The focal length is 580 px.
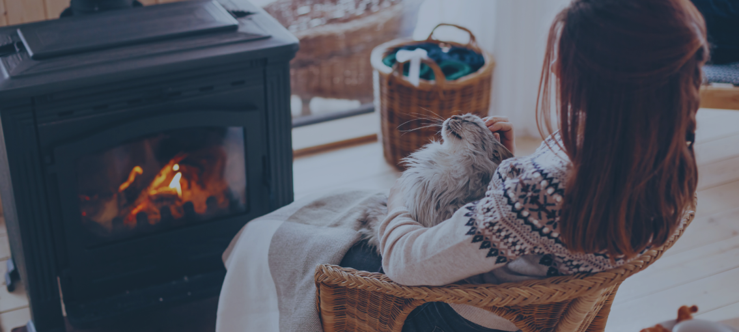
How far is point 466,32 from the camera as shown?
2.50 m

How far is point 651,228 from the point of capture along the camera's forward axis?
0.84 metres

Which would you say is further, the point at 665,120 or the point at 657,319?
the point at 657,319

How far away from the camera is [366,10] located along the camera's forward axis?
2.77m

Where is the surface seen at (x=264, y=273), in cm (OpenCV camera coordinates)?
(-23, 24, 127)

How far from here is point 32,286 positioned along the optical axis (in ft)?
4.66

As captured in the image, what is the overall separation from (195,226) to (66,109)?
46 centimetres

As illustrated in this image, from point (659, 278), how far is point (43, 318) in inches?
69.4

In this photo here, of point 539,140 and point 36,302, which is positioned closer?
point 36,302

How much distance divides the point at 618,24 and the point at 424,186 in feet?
1.40

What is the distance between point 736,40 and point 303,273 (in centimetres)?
187

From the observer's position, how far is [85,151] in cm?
133

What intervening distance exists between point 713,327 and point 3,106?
4.90ft

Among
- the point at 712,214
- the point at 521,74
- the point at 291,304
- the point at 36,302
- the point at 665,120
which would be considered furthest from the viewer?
the point at 521,74

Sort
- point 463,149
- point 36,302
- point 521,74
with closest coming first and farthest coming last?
point 463,149
point 36,302
point 521,74

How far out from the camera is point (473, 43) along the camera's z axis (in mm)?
2328

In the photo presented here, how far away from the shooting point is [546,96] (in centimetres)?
86

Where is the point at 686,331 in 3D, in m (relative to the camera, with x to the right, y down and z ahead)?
(0.61, 0.32, 1.11)

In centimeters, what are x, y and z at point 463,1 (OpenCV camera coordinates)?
(40, -69, 242)

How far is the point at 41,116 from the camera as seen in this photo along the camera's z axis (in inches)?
49.6

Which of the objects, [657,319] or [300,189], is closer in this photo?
[657,319]

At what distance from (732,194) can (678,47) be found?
1.78m

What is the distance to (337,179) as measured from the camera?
2.31m
